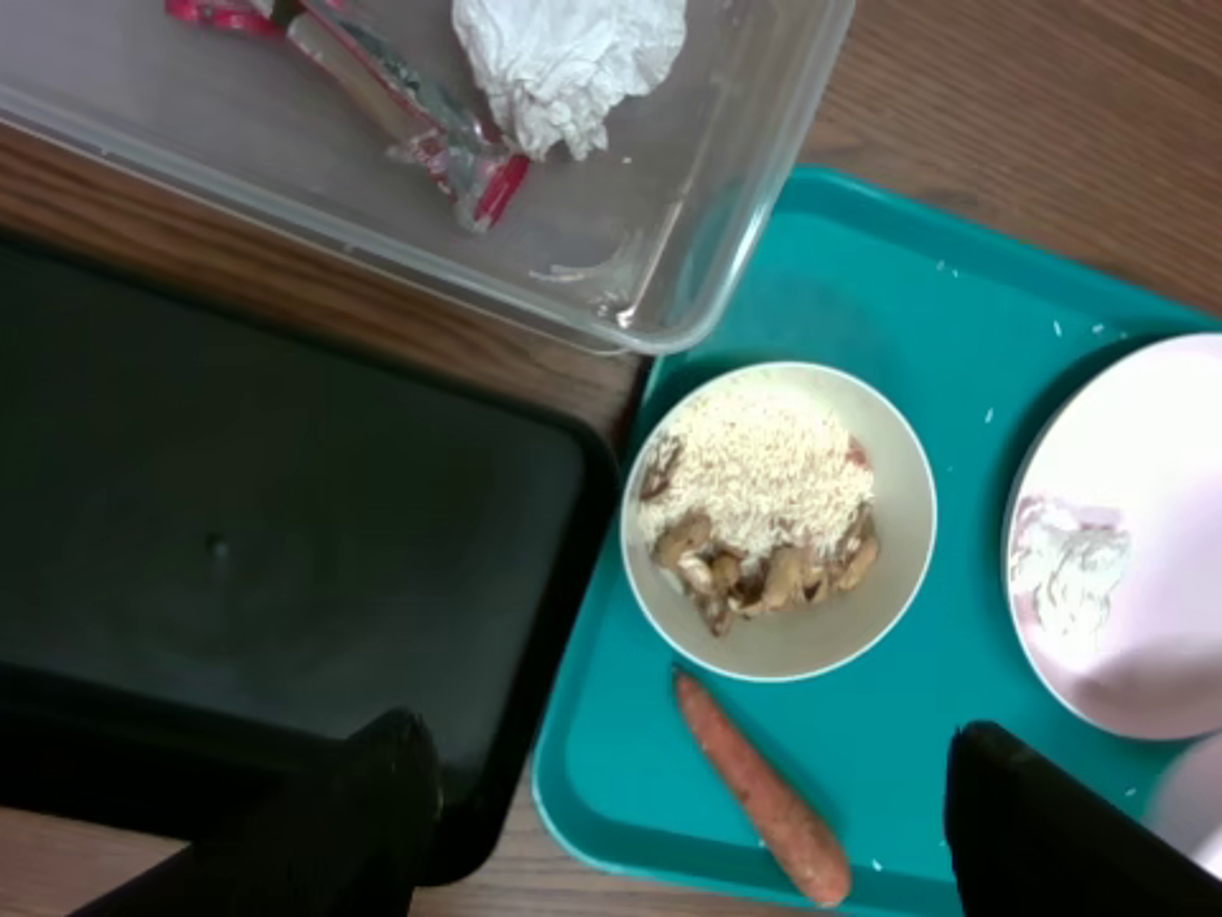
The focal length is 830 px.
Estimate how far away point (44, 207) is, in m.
0.286
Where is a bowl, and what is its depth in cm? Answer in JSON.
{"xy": [1197, 449], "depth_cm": 38.2}
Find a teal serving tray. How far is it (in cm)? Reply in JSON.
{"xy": [892, 294], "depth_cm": 34.7}
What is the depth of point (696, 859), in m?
0.360
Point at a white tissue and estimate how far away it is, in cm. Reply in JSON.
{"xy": [566, 54], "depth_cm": 27.8}
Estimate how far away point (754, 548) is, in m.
0.321
